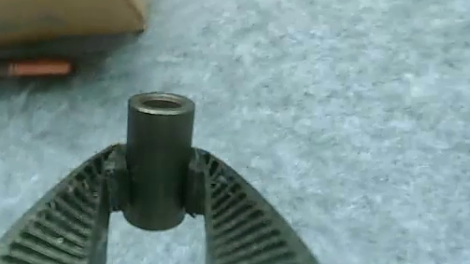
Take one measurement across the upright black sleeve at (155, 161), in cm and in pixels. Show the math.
True span ~ 1.7 cm
Edges: (126, 160), (189, 163)
Span in pixels = sqrt((189 - 126)**2 + (163 - 160)**2) = 63 px
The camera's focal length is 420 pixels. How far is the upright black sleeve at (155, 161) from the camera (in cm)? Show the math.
Distance from the camera = focal length * true span / span in pixels = 420 * 1.7 / 63 = 11.3 cm
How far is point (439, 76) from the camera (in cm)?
17.0
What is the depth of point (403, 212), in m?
0.160
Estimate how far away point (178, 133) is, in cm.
11.1
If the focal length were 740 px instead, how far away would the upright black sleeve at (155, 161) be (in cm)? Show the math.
Distance from the camera = focal length * true span / span in pixels = 740 * 1.7 / 63 = 20.0 cm
